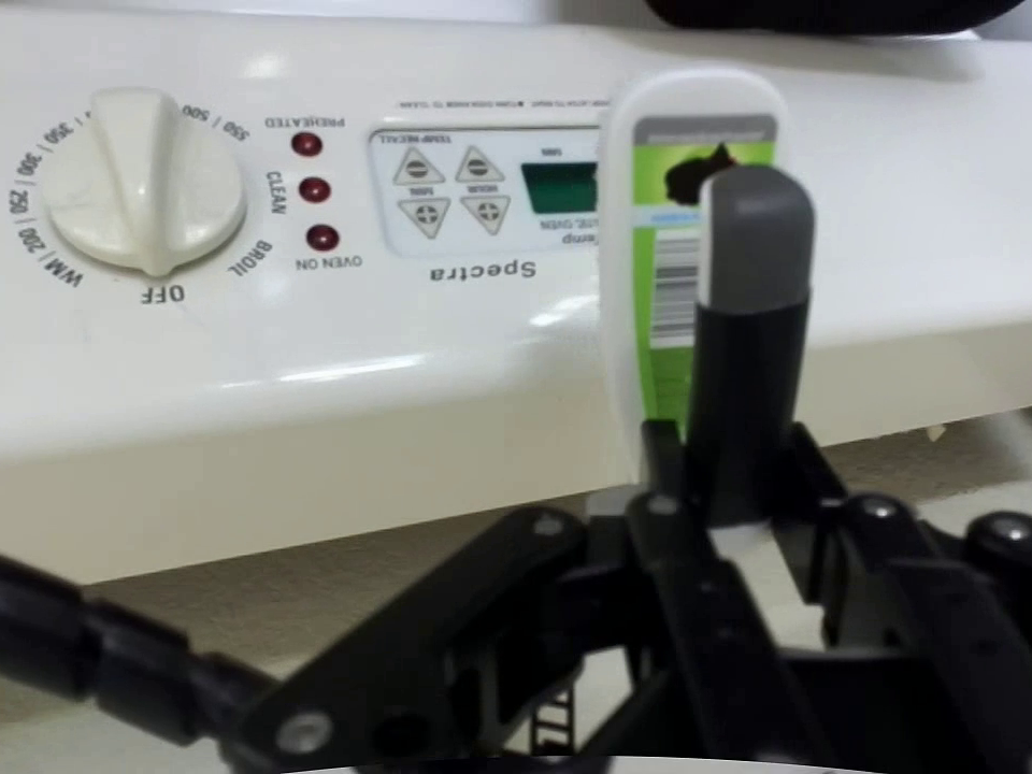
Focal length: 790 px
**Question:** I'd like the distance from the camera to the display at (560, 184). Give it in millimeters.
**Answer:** 273 mm

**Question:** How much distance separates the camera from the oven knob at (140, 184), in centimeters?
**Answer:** 20.2 cm

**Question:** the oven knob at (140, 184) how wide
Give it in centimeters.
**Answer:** 4.9 cm

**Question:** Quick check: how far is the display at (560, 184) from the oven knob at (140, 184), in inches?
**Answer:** 5.1 in

